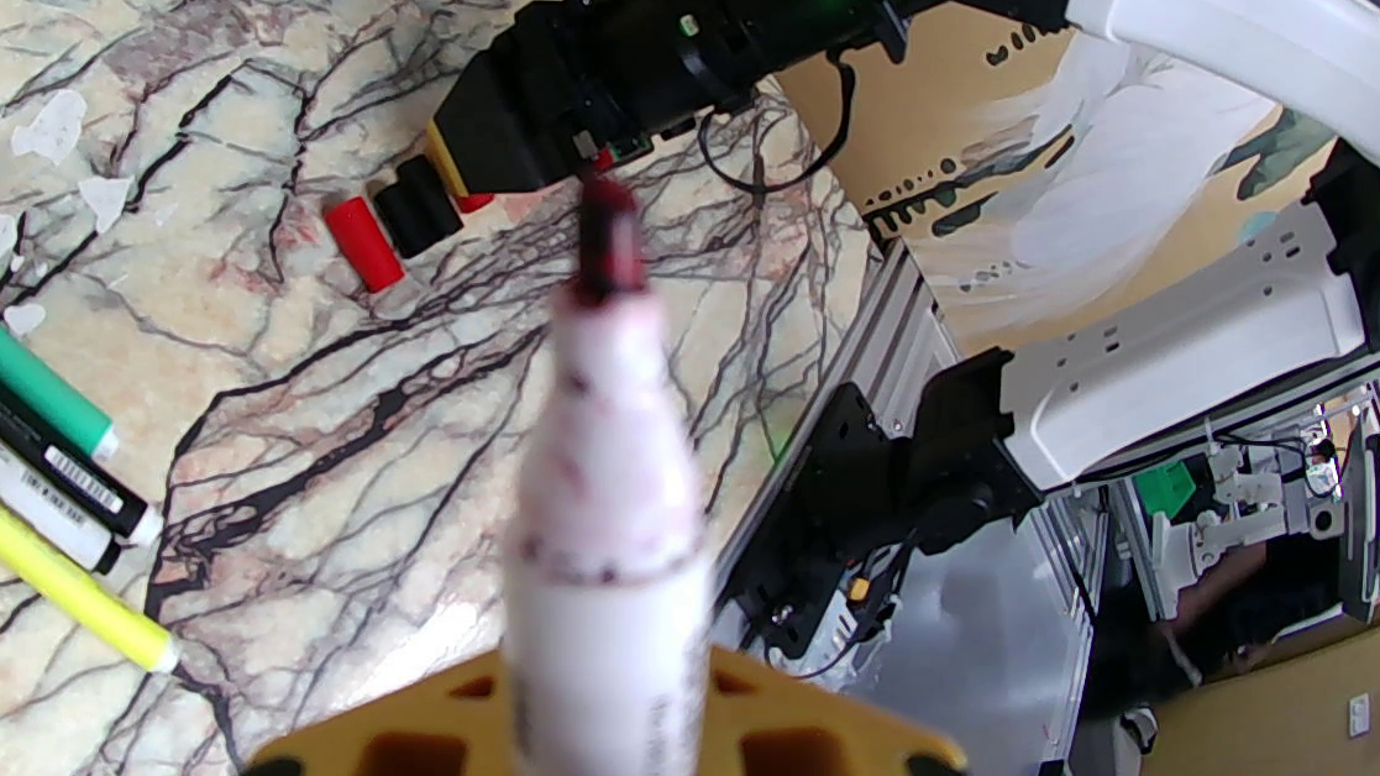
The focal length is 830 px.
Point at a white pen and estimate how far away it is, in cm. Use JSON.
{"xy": [608, 548], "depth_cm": 5.0}
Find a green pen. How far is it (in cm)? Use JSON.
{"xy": [75, 419], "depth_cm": 21.5}
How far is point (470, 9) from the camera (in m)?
0.428
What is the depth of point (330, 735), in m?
0.065
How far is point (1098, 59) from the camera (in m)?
0.553
